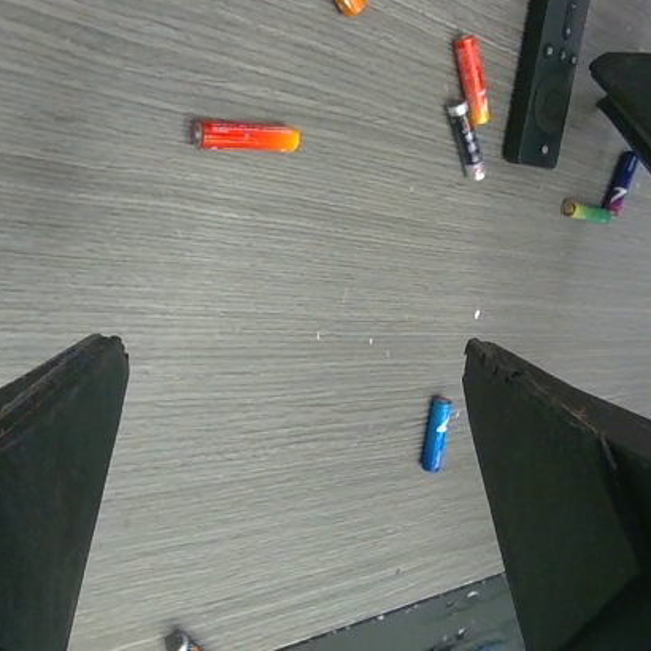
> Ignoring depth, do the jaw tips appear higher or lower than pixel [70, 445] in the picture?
The jaw tips are higher in the picture.
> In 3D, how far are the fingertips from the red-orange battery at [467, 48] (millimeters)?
Something like 209 mm.
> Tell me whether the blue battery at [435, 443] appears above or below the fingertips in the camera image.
The blue battery at [435, 443] appears below the fingertips in the camera image.
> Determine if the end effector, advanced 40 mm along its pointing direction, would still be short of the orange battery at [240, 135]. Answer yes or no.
Yes.
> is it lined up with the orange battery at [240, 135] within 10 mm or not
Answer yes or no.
No.
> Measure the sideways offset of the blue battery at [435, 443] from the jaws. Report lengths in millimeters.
It's 76 mm to the right.
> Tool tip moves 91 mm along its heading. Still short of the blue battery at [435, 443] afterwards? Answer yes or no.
No.
